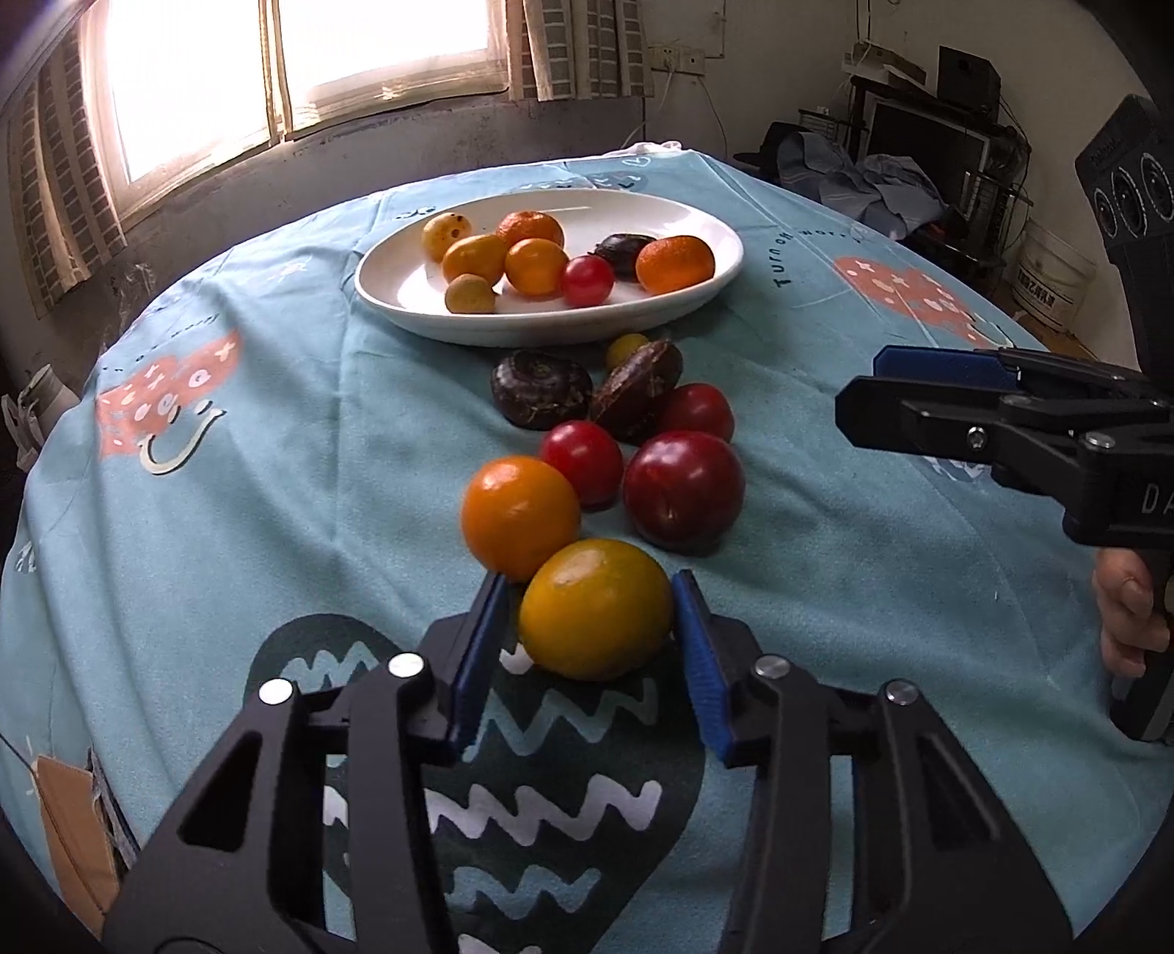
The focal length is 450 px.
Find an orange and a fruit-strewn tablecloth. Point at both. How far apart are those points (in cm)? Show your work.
Orange: pixel (519, 516), depth: about 12.6 cm
Fruit-strewn tablecloth: pixel (221, 529), depth: about 14.9 cm
Gap in the image plane: about 14.3 cm
Depth gap = 14.9 - 12.6 = 2.3 cm
Straight-line distance = sqrt(gap in the image plane^2 + depth gap^2) = sqrt(14.3^2 + 2.3^2) = 14.5 cm
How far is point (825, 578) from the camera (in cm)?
13.6
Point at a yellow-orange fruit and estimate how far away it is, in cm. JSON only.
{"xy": [596, 607], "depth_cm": 10.2}
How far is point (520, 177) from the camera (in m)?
0.479
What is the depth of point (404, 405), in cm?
19.9
